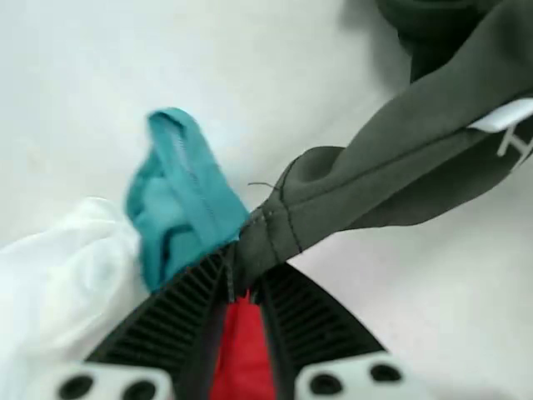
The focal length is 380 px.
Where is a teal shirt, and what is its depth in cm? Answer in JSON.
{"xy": [179, 191], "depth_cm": 24.4}
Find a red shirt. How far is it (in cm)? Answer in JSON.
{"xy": [236, 350], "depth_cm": 23.7}
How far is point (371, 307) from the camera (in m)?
0.257
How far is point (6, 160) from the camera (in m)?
0.318
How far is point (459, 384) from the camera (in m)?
0.248
